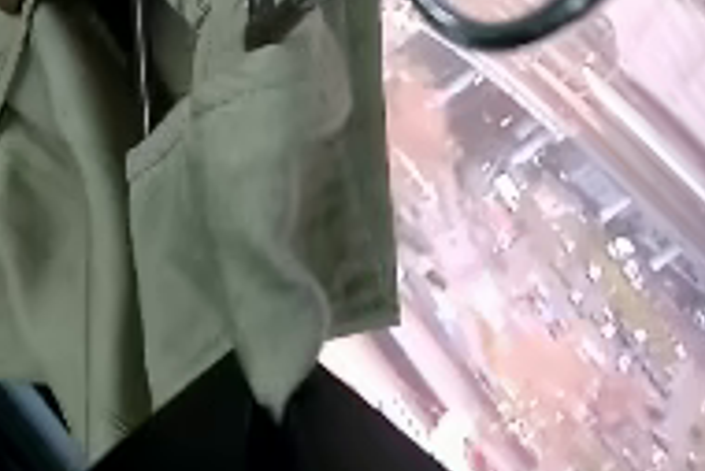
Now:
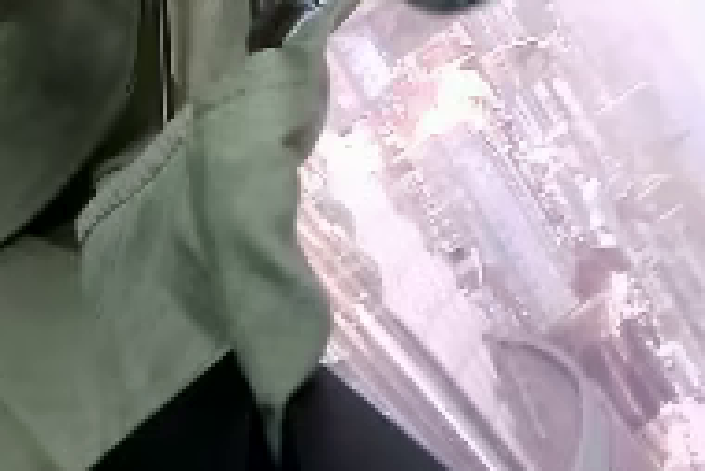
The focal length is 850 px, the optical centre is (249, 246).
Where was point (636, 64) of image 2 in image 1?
out of view
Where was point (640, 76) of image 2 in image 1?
out of view
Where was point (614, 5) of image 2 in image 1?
out of view
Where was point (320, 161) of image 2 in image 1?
out of view
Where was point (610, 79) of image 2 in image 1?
out of view
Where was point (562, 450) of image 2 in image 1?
out of view
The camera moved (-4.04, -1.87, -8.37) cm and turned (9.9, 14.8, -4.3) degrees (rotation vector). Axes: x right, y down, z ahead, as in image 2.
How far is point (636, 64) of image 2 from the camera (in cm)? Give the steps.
Match in image 1: out of view, so can't triangulate
Depth: about 54.6 cm
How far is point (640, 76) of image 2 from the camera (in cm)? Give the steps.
Match in image 1: out of view, so can't triangulate
Depth: about 54.6 cm
